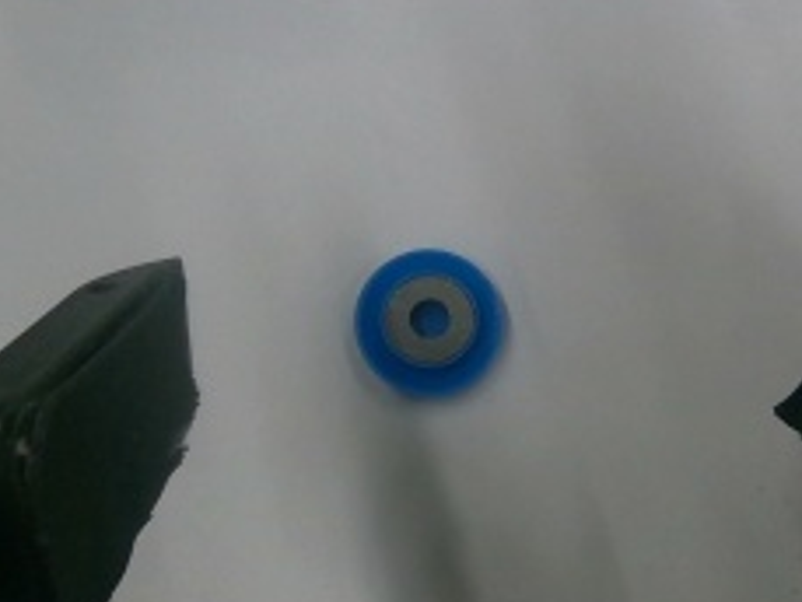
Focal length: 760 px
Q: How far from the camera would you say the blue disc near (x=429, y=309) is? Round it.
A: 15 centimeters
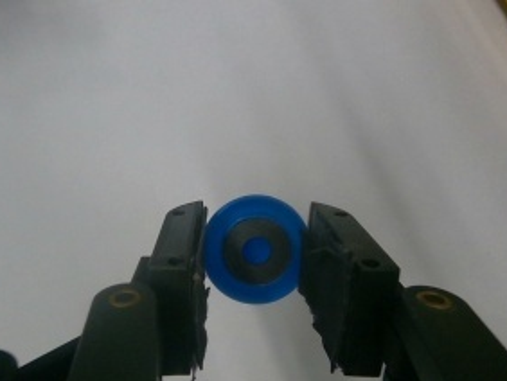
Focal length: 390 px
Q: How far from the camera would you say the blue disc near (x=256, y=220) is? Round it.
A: 9 centimeters
